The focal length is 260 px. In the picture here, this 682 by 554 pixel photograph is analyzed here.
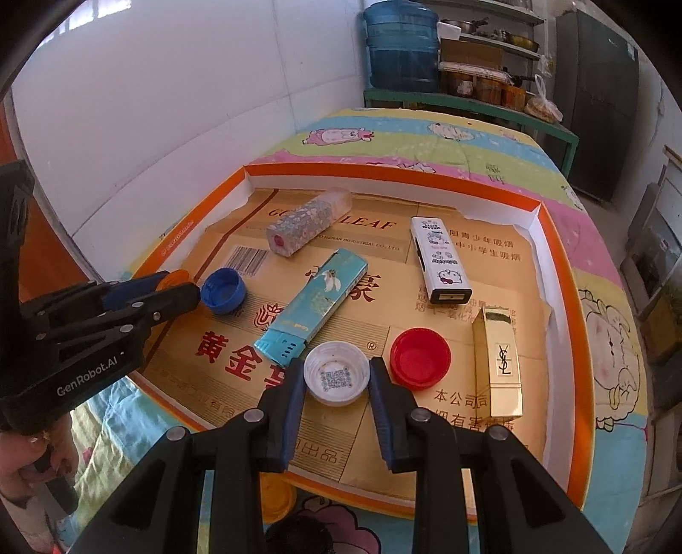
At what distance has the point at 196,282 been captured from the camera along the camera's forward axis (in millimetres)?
182

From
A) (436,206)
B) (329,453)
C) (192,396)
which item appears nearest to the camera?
(329,453)

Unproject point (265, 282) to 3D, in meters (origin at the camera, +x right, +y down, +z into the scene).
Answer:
(-0.050, -0.011, 0.173)

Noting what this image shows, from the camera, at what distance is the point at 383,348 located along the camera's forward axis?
0.138 m

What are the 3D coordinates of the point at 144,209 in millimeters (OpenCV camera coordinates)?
(-220, -100, 222)

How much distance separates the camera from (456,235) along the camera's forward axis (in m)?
0.188

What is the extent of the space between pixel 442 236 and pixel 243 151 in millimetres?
335

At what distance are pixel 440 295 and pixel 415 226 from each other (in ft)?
0.211

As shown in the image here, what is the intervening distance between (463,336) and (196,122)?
37.1cm

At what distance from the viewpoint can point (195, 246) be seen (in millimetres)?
207

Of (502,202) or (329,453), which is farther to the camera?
(502,202)

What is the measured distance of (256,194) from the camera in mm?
261

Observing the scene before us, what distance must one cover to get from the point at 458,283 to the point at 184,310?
16.7cm

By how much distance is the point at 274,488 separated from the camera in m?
0.094

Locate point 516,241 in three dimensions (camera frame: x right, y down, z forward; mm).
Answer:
(147, -46, 177)

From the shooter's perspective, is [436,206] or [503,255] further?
[436,206]

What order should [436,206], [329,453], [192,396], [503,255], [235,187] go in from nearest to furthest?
[329,453], [192,396], [503,255], [436,206], [235,187]

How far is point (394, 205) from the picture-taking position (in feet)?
0.719

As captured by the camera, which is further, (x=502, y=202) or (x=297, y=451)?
(x=502, y=202)

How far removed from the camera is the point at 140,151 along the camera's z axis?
189mm

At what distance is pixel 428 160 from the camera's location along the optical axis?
0.945 feet

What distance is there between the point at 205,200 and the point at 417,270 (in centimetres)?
19.8

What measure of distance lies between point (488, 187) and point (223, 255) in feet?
0.745
